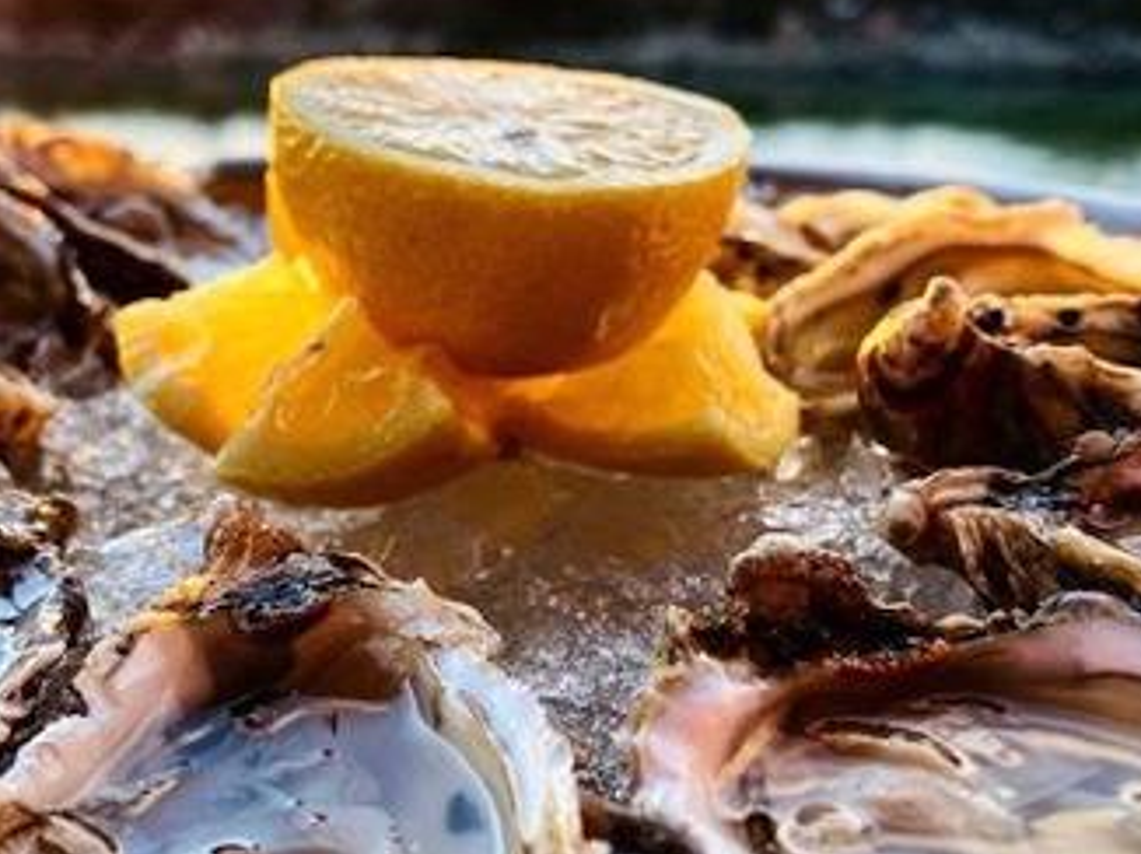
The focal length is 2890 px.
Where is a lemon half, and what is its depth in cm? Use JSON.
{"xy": [502, 201], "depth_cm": 40.4}
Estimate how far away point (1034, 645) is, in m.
0.376
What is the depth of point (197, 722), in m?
0.374
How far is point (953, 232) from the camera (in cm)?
42.2
